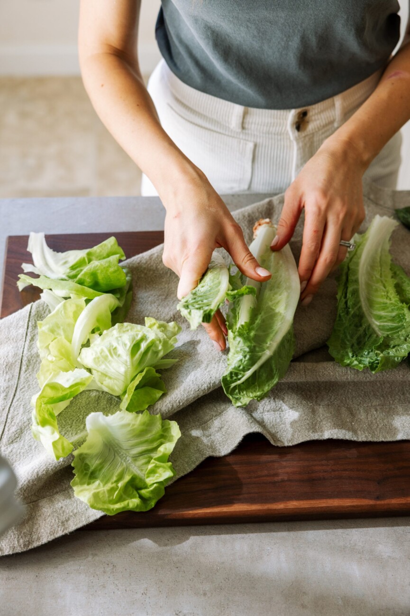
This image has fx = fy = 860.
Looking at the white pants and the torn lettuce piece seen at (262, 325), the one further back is the white pants.
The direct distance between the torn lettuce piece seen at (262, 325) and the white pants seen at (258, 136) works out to 353 mm.
